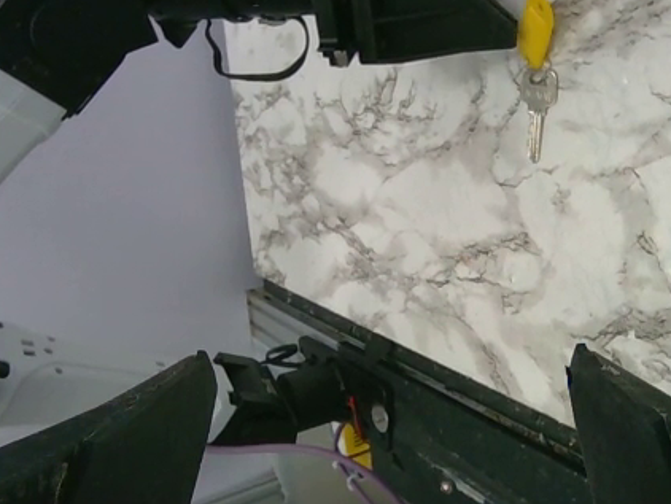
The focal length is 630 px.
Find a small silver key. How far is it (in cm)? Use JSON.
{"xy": [541, 85], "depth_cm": 35.7}
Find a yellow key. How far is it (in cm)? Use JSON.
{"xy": [536, 19], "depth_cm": 33.0}
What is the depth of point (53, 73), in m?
0.311
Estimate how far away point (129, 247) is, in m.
0.795
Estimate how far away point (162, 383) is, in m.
0.120
